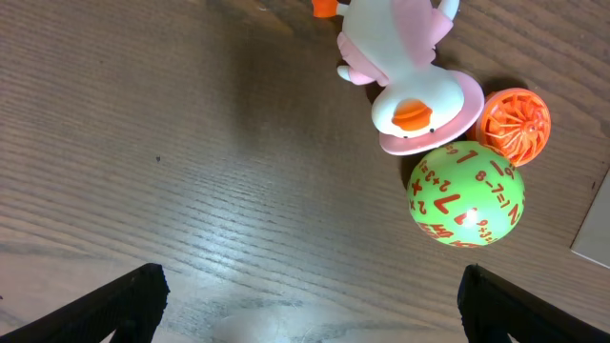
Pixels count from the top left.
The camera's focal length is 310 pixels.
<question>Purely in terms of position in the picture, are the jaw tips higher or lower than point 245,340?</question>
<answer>higher</answer>
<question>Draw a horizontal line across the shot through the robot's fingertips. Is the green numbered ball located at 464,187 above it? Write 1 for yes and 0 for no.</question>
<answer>1</answer>
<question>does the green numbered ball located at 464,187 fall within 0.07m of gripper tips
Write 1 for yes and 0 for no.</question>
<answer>0</answer>
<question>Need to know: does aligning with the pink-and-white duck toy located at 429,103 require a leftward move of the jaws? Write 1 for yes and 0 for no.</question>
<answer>0</answer>
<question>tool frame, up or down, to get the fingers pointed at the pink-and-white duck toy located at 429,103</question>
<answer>up</answer>
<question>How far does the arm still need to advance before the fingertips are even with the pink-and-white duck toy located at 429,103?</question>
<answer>9.5cm</answer>
